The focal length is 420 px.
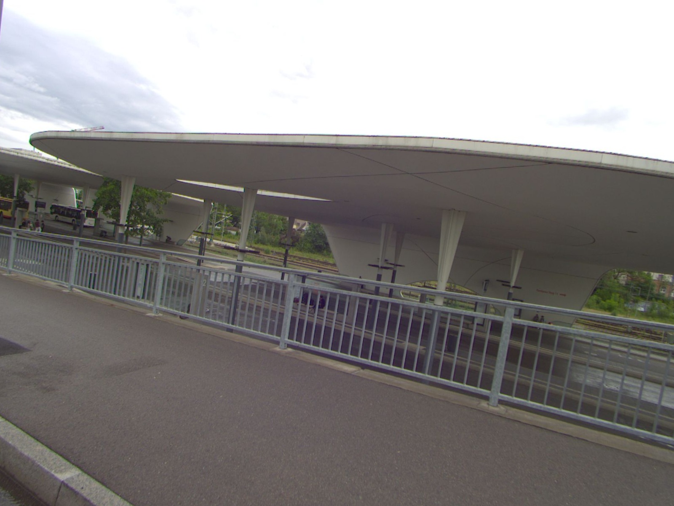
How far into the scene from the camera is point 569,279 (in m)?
39.7

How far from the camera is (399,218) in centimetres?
2305

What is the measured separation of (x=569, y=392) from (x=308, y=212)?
1869cm

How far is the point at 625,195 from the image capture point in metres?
9.89

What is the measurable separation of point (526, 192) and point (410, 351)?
14199 mm

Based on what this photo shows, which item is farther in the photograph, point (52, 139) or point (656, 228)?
point (52, 139)

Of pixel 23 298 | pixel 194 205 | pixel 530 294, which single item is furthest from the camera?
pixel 194 205

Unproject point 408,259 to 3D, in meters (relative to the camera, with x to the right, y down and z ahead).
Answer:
(8.06, 0.80, 47.34)

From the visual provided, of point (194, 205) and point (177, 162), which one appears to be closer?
point (177, 162)

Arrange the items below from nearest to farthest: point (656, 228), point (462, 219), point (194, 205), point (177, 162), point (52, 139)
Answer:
point (656, 228)
point (462, 219)
point (177, 162)
point (52, 139)
point (194, 205)

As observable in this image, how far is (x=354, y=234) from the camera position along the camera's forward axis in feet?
165

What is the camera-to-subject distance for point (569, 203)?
35.6 feet

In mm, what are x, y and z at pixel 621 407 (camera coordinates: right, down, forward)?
(12566, 6574, 18763)

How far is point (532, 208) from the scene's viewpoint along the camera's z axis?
11655mm

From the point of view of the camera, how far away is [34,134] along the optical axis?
1945 centimetres

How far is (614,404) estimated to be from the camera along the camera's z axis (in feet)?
63.1

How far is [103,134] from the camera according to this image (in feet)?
52.3

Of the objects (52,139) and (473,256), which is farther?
(473,256)

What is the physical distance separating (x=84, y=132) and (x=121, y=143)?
7.64 feet

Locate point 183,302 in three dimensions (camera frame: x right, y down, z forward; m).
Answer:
(-2.32, 0.72, 6.15)

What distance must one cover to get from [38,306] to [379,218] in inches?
802

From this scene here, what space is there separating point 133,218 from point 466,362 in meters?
31.8

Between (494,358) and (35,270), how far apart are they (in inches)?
937
